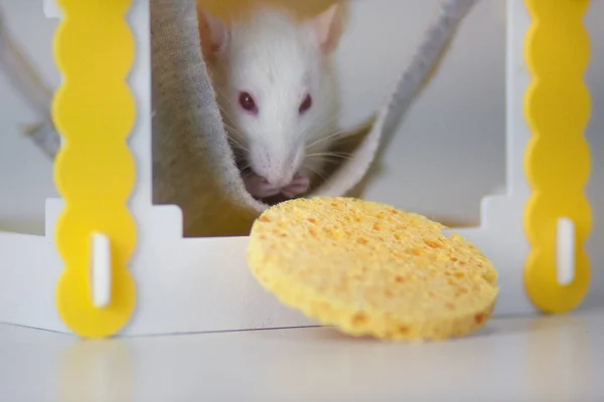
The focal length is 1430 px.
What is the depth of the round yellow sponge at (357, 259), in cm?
29.6
